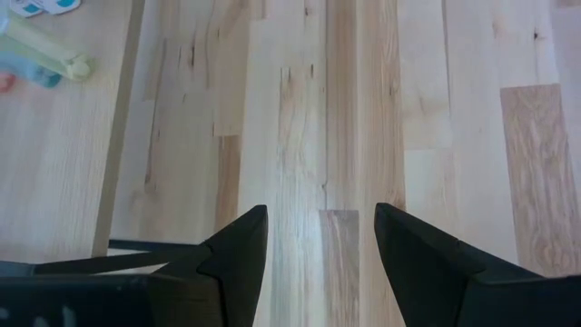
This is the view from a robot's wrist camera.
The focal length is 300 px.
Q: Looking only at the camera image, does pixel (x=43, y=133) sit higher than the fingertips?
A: Yep
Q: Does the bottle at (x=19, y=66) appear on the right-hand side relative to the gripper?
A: Nope
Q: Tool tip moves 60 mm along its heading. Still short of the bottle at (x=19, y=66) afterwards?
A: Yep
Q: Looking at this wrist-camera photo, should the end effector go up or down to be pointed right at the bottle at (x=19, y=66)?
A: Up
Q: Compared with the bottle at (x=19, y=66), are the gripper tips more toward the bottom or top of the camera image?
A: Bottom
